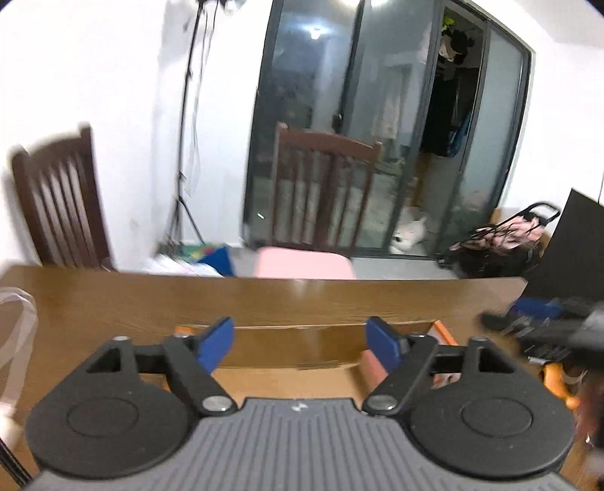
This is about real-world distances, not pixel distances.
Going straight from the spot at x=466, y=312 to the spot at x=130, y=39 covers 1.45 m.
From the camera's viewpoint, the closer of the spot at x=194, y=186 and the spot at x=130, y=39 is the spot at x=130, y=39.
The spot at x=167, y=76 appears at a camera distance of 1.21 m.
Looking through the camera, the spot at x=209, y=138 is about 1.47 m away.
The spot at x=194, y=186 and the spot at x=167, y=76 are 0.69 m apart.
